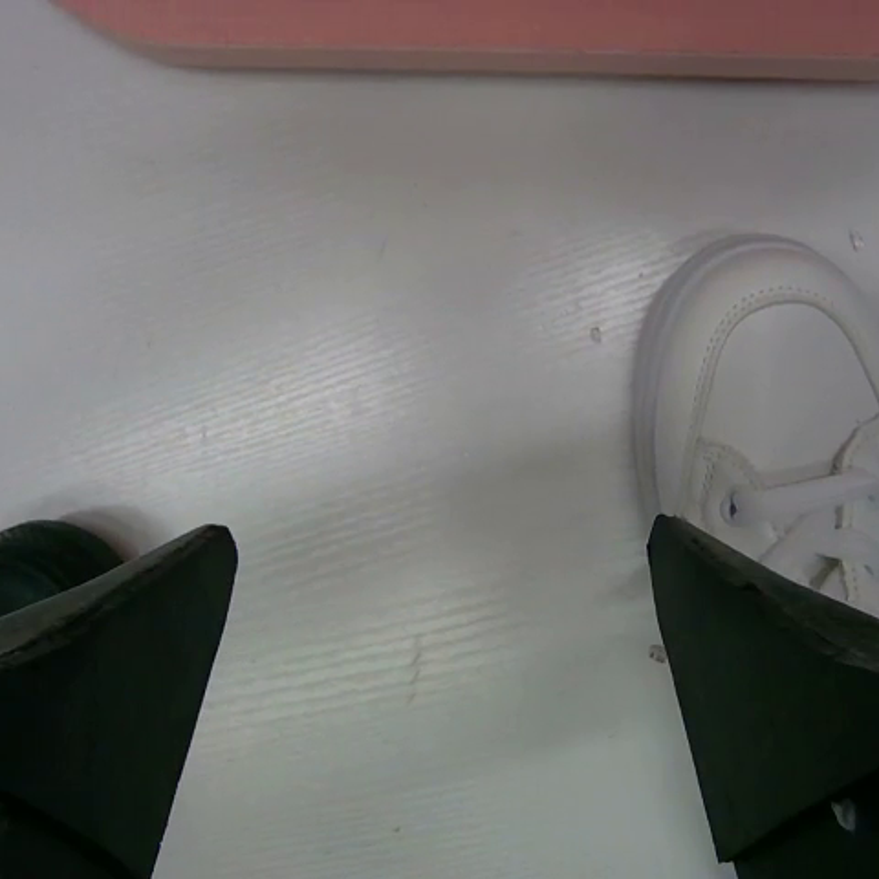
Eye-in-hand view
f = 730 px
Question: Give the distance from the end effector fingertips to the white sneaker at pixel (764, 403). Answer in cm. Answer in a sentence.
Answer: The white sneaker at pixel (764, 403) is located 13.8 centimetres from the end effector's fingertips.

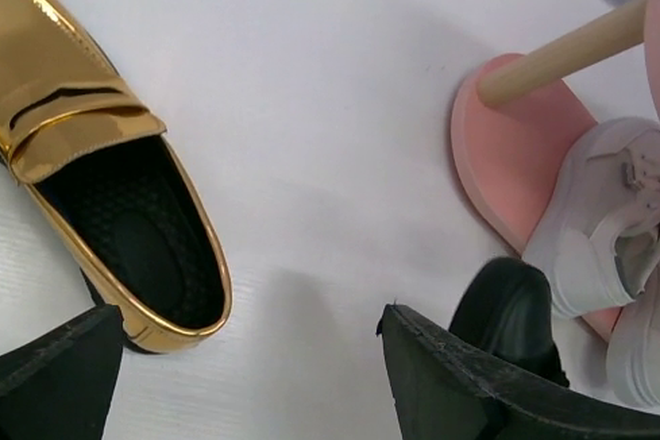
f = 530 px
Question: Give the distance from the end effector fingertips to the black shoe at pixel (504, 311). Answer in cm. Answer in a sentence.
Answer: The black shoe at pixel (504, 311) is located 16.4 centimetres from the end effector's fingertips.

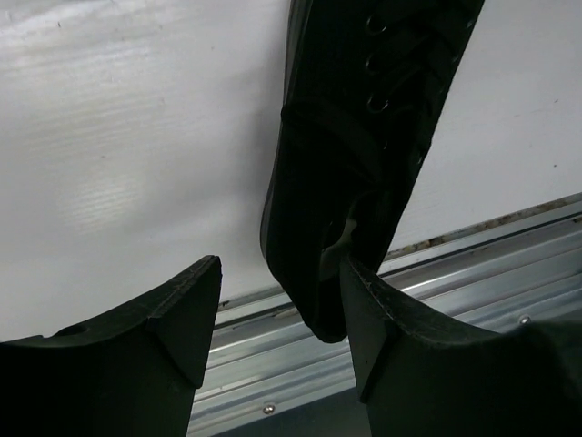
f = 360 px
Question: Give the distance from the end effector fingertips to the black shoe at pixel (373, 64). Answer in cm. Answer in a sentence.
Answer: The black shoe at pixel (373, 64) is located 9.4 centimetres from the end effector's fingertips.

